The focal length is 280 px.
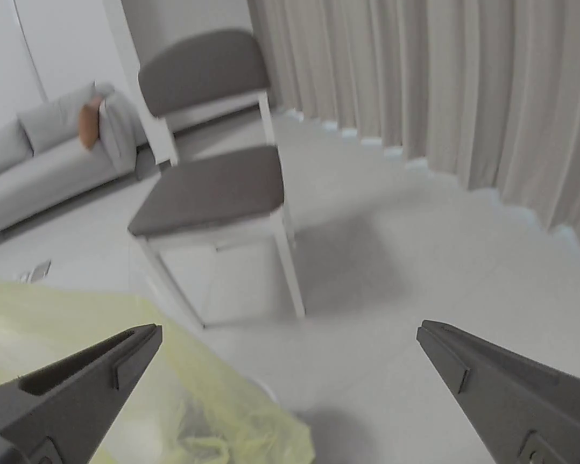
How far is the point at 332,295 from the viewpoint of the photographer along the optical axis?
0.921 meters

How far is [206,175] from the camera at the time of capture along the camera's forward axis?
760 mm

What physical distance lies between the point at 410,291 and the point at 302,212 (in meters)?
0.622

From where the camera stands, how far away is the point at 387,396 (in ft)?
2.117

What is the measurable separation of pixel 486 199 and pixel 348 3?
1.220 metres

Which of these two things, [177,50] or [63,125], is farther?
[63,125]

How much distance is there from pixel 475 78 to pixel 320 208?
85.7 cm

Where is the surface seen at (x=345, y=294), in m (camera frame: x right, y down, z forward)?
(0.181, 0.206, 0.913)

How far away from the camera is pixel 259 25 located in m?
2.129

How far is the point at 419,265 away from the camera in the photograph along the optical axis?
0.923 metres

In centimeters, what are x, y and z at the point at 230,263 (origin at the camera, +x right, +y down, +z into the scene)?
(-24.3, 13.0, 113.7)

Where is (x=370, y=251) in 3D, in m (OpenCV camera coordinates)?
(0.297, 0.078, 1.028)

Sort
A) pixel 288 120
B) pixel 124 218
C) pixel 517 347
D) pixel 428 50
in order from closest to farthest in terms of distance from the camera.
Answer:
pixel 517 347 < pixel 428 50 < pixel 124 218 < pixel 288 120

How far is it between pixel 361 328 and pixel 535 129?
2.977 feet

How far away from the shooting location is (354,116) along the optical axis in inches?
68.00

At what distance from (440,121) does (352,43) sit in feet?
2.249

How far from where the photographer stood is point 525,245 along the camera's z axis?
0.844 metres

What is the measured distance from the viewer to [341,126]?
1.863 meters

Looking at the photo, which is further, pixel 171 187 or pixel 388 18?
pixel 388 18

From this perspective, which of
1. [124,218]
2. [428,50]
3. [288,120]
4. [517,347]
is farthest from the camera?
[288,120]

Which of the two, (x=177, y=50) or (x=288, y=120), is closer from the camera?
(x=177, y=50)

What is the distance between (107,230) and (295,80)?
1787mm

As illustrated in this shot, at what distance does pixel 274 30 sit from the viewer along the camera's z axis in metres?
1.947
